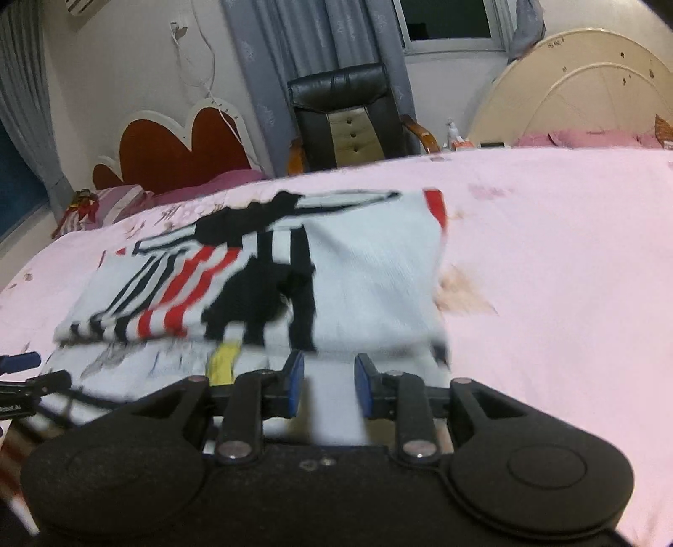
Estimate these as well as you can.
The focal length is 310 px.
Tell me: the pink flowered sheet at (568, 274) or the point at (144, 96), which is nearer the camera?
The closer one is the pink flowered sheet at (568, 274).
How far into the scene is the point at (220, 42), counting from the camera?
Its depth is about 1239 mm.
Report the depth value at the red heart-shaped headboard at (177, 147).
Maybe 1618 mm.
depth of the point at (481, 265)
Roughly 228 mm from the viewpoint.
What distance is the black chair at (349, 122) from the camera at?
1227 mm or so.
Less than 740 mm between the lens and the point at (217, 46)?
No
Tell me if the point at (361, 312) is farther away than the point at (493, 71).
No
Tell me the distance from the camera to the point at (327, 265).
I'd say 267 mm.
